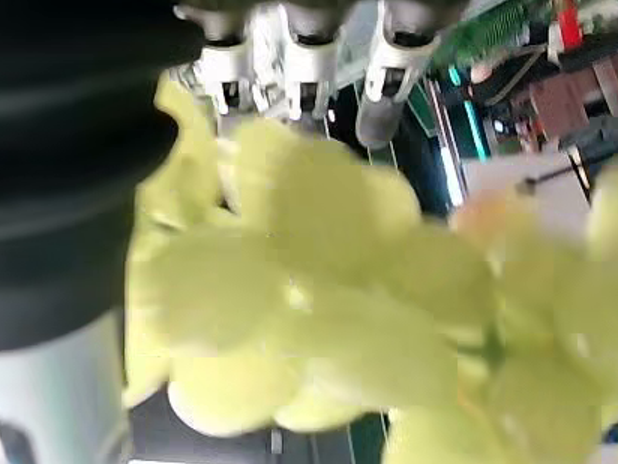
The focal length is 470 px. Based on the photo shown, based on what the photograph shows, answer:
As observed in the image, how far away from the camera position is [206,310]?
0.095 m

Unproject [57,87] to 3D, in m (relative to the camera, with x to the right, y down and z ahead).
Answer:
(-0.027, -0.016, 0.049)

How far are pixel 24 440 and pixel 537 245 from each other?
105mm

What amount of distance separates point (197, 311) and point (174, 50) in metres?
0.052

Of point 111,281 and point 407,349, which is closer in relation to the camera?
point 111,281

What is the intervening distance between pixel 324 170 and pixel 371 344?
0.041m

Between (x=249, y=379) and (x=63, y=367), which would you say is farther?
(x=249, y=379)

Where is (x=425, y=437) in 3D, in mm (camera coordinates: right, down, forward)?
(25, 45, 105)

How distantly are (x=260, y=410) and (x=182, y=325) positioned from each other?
31 mm

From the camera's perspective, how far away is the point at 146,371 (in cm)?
10.9

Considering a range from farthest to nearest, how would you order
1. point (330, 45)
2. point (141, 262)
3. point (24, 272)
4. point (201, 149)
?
point (330, 45) > point (201, 149) > point (141, 262) > point (24, 272)

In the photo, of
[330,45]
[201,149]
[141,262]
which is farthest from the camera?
[330,45]

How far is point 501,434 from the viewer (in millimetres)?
102

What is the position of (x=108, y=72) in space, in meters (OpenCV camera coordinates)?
(-0.023, -0.018, 0.053)

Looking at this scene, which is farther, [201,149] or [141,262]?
[201,149]

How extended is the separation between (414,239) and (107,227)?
71mm

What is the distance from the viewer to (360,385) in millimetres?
100

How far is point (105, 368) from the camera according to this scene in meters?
0.073

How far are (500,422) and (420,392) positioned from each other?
0.056ft

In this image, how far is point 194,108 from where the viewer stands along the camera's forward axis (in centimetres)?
13.2

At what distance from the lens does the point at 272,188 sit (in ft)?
0.366

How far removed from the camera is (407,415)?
4.32 inches

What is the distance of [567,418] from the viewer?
99mm
